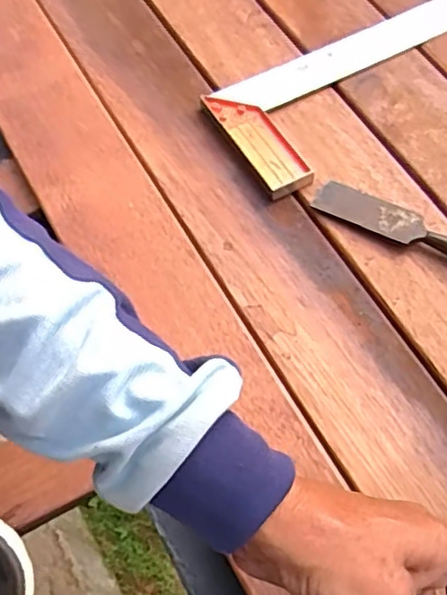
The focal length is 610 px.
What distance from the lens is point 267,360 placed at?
0.434 metres

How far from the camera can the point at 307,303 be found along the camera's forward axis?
45.6 centimetres

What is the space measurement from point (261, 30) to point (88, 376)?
1.589 feet

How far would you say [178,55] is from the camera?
2.011 feet

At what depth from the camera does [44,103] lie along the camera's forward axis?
0.592 meters

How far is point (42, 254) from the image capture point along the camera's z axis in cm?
24.4

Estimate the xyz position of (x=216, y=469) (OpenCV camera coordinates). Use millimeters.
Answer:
(-2, 68, 233)

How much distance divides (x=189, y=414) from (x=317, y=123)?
380 millimetres

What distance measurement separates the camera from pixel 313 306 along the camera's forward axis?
1.490 feet

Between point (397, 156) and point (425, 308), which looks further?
point (397, 156)

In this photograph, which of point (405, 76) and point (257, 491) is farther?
point (405, 76)

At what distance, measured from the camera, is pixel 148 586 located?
263.6cm

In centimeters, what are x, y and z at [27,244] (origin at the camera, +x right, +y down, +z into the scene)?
(-7.2, -1.8, 24.2)

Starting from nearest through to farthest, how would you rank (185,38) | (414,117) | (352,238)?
(352,238) → (414,117) → (185,38)

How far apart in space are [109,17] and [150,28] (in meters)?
0.046

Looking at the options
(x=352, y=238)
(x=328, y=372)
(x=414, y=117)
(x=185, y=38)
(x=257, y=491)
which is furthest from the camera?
(x=185, y=38)

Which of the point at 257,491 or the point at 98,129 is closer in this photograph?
the point at 257,491

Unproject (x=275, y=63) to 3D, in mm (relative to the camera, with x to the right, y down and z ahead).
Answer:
(51, -209, 587)

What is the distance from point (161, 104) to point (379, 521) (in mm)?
440

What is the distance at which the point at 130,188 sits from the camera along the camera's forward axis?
1.740 ft

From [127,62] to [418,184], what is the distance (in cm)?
29.6

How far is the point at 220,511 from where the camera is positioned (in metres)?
0.238

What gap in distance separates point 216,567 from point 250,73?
426mm
